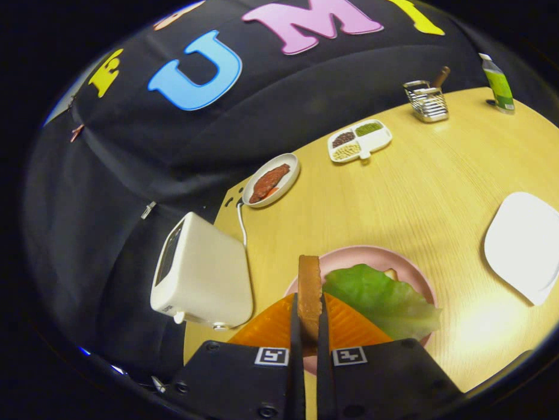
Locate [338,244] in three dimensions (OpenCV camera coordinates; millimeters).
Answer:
(91, 63, 294)

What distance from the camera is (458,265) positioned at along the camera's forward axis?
0.493ft

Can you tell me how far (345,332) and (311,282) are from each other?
5.3 cm

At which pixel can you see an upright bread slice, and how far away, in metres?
[309,292], 0.121 metres

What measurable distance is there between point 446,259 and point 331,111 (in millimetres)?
576

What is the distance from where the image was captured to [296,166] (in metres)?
0.499

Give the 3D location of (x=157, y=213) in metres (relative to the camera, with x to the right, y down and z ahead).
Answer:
(-0.620, 0.009, 0.863)

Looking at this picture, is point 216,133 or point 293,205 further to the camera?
point 216,133

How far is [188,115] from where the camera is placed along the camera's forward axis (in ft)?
1.934

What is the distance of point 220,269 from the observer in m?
0.303

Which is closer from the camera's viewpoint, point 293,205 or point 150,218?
point 293,205

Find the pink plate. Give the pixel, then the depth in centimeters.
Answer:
(370,254), 22.6 centimeters

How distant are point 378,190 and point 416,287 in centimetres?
20.5

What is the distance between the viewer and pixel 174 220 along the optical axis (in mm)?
921

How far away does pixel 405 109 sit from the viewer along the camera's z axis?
40.8 centimetres

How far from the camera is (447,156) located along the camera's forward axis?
24.2cm

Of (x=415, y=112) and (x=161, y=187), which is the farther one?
(x=161, y=187)

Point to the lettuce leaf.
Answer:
[382,298]

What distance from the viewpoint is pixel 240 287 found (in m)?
0.307

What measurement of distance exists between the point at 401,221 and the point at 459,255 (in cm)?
10.6
